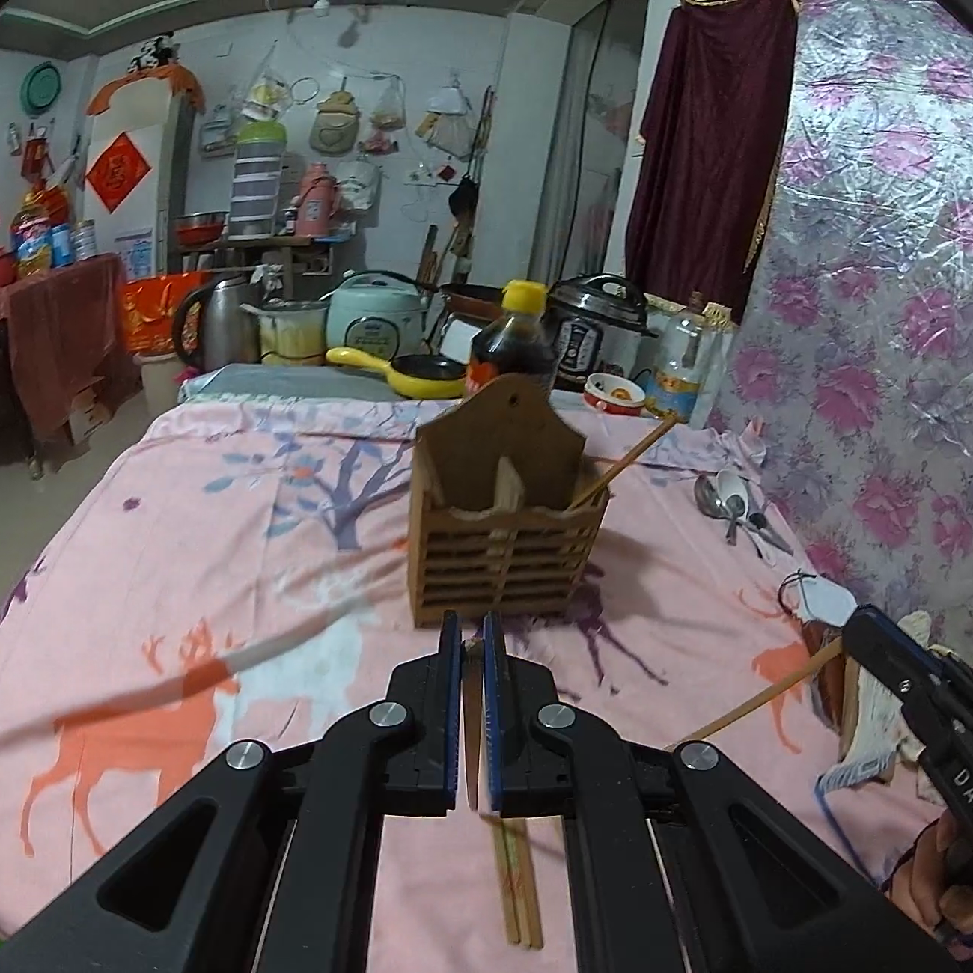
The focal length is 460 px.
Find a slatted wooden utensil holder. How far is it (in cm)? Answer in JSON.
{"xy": [501, 468], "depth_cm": 36.3}
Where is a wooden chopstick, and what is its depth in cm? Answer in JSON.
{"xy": [629, 457], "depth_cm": 32.2}
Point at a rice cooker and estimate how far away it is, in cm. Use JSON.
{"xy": [376, 309], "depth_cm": 87.3}
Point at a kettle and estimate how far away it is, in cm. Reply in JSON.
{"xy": [227, 336], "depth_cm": 86.3}
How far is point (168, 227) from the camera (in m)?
1.624
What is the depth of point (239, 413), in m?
0.609
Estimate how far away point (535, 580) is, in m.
0.385
